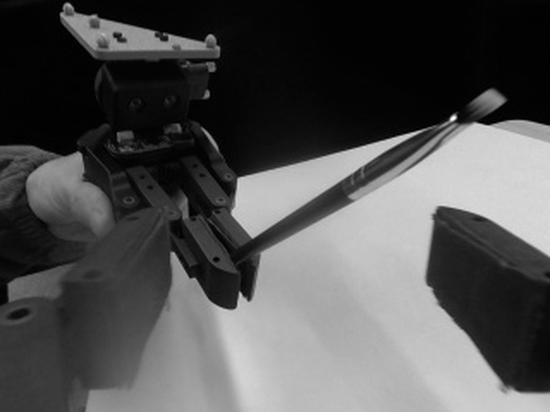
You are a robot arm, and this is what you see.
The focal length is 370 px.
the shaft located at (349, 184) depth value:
9.0 cm
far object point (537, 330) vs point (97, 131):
point (97, 131)
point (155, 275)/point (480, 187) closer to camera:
point (155, 275)
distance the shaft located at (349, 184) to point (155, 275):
5.1 cm
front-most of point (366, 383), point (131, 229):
point (131, 229)
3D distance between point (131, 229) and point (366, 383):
18.1 cm
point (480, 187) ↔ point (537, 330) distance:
35.7 cm
